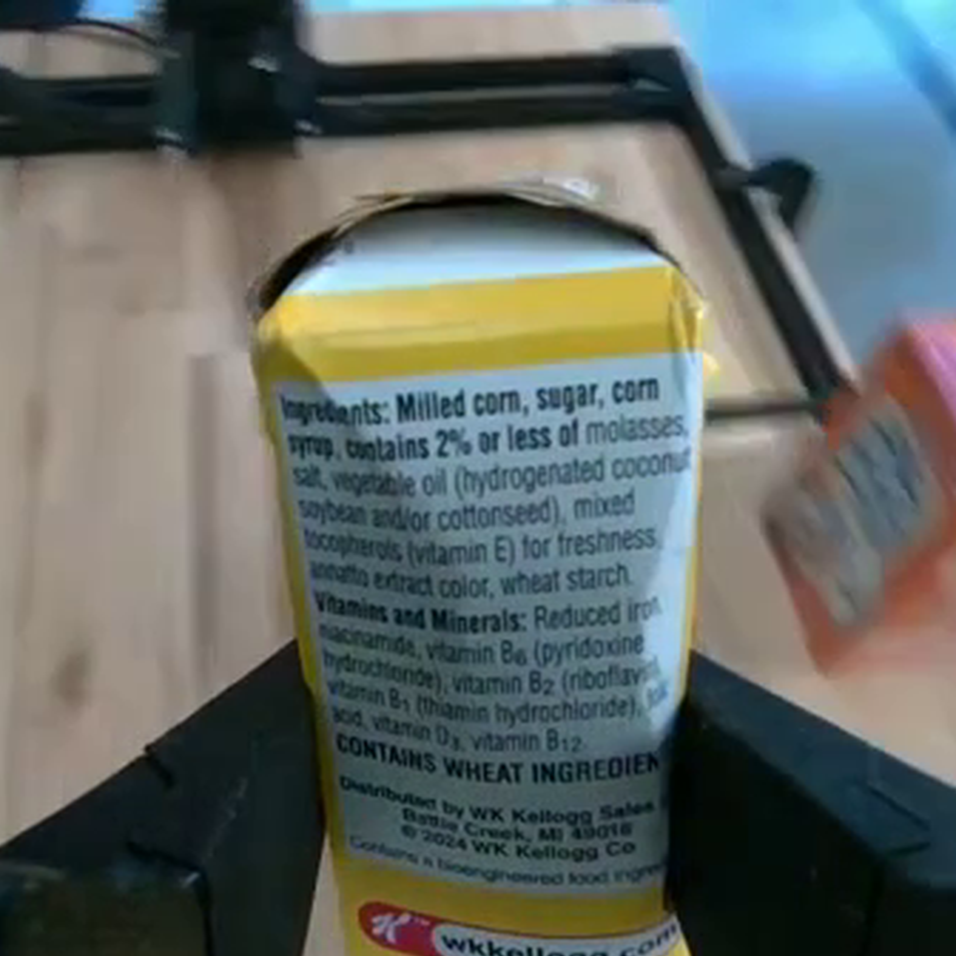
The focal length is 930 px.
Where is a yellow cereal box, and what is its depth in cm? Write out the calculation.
Pixel: (476, 627)
Endpoints: (293, 608), (689, 605)
Apparent size = sqrt((689 - 293)**2 + (608 - 605)**2) = 396 px
True size ~ 3.6 cm
Depth = focal length * true size / apparent size = 930 * 3.6 / 396 = 8.5 cm
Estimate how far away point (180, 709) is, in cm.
48.5
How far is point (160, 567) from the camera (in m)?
0.530
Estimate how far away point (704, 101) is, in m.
0.766
